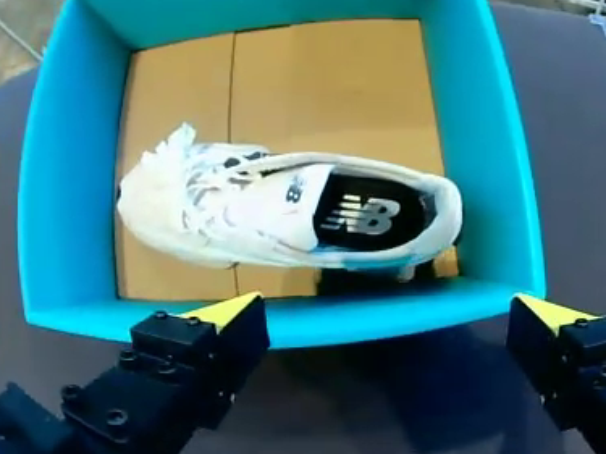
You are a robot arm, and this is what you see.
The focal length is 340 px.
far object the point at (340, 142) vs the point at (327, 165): The point at (340, 142).
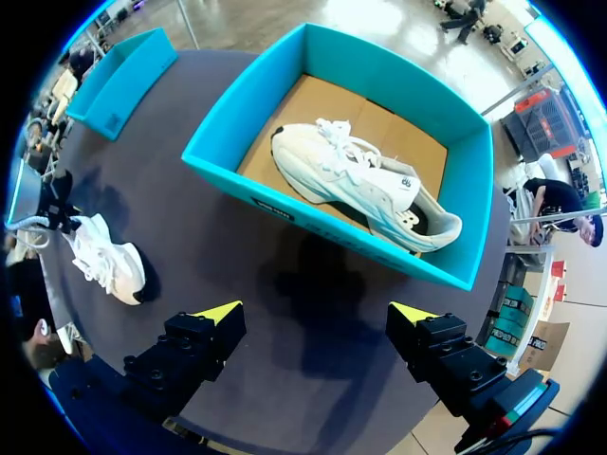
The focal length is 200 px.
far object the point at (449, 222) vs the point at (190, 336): The point at (449, 222).
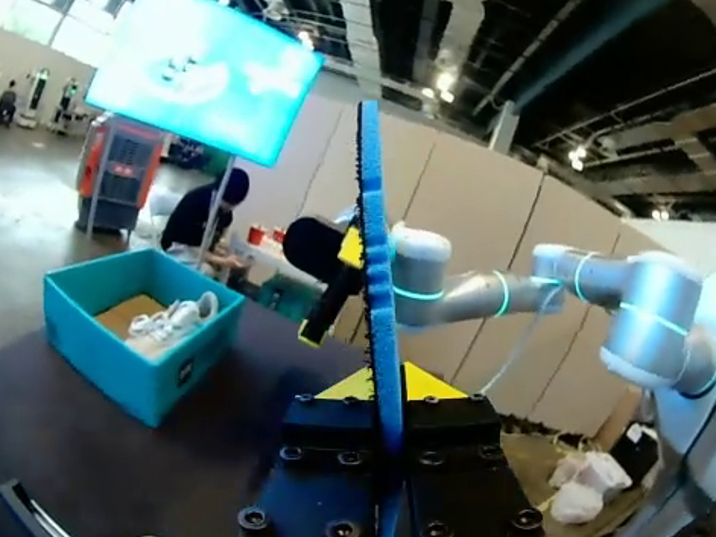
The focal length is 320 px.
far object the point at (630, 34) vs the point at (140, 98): The point at (630, 34).
